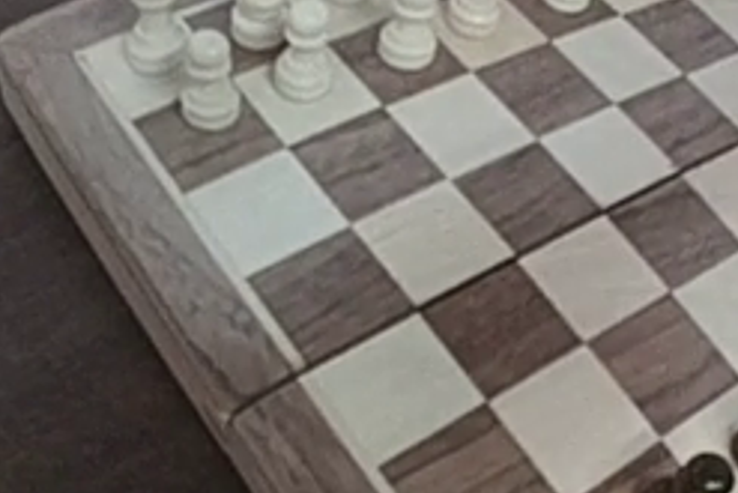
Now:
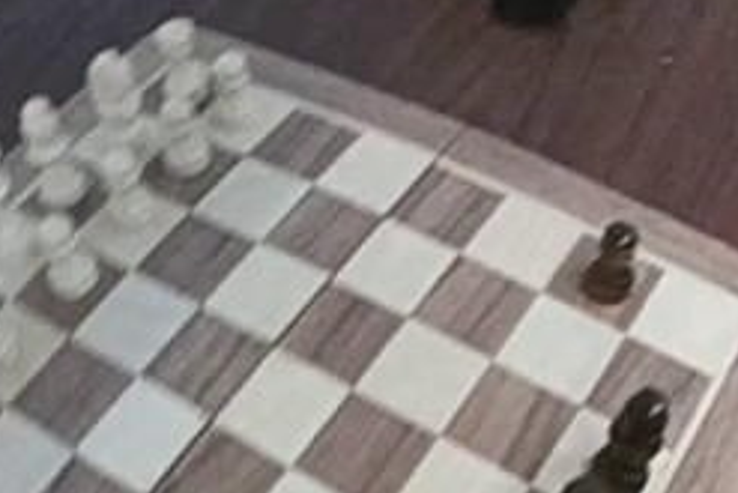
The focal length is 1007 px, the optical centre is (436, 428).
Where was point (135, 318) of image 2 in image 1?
[619, 55]
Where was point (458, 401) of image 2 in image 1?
out of view
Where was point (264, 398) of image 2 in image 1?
[731, 179]
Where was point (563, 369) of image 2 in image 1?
out of view
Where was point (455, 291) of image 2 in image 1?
out of view
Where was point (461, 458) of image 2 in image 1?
out of view
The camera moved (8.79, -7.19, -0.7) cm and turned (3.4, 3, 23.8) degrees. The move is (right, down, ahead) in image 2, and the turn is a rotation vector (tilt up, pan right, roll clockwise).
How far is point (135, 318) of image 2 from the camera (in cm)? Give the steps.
Match in image 1: (619, 55)
Lens distortion: too large to triangulate
Estimated depth: about 30.4 cm
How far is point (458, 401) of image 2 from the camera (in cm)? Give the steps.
Match in image 1: out of view, so can't triangulate
Estimated depth: about 29.0 cm
